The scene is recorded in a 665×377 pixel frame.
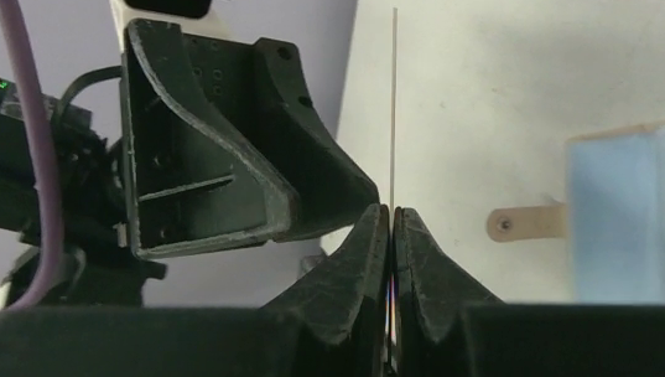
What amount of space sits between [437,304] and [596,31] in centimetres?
29.5

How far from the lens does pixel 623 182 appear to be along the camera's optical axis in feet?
0.949

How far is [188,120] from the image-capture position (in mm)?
209

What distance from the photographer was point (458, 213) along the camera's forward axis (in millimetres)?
444

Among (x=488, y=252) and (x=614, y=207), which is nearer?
(x=614, y=207)

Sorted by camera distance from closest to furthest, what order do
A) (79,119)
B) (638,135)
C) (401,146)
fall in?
(638,135), (79,119), (401,146)

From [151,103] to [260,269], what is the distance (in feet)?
1.886

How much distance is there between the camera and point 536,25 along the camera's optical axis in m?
0.357

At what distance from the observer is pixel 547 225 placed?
33.9 centimetres

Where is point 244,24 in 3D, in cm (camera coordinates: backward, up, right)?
(-66.4, 20.1, -10.5)

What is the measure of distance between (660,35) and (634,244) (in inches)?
4.58

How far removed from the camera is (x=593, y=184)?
0.309 m

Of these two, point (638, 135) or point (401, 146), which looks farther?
point (401, 146)

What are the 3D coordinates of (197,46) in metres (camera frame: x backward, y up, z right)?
(-0.251, 0.065, -0.061)

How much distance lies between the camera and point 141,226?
224 millimetres

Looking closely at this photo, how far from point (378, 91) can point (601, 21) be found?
0.307 m

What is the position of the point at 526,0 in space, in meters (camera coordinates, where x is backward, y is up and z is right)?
(-0.366, 0.135, 0.141)

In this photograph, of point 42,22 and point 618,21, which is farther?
point 42,22

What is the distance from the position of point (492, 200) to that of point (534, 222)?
6.7 centimetres

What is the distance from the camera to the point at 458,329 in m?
0.033

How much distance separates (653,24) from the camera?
272 millimetres

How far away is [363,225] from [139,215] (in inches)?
5.13

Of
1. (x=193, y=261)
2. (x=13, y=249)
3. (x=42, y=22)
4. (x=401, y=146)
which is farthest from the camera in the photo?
(x=193, y=261)
